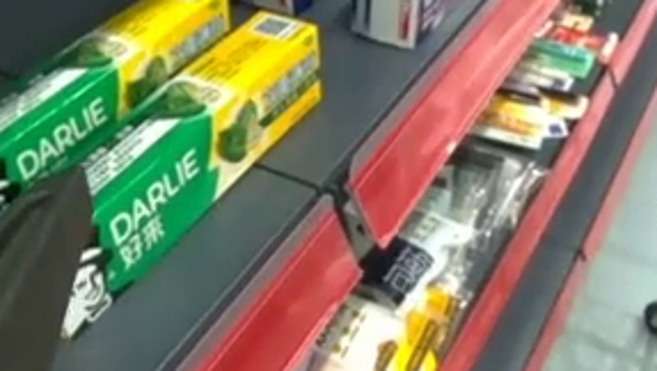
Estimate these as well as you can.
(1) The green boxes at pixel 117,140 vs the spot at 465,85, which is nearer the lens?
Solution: The green boxes at pixel 117,140.
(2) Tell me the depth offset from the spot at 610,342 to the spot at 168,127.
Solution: -112.6 cm.
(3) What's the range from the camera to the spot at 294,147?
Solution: 38.3 cm.
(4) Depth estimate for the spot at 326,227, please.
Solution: 34.9 cm.
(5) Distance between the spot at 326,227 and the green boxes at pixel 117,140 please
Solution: 10.0 cm.
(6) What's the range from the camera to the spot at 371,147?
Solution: 38.1 cm.
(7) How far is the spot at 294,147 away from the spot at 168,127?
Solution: 7.9 cm.
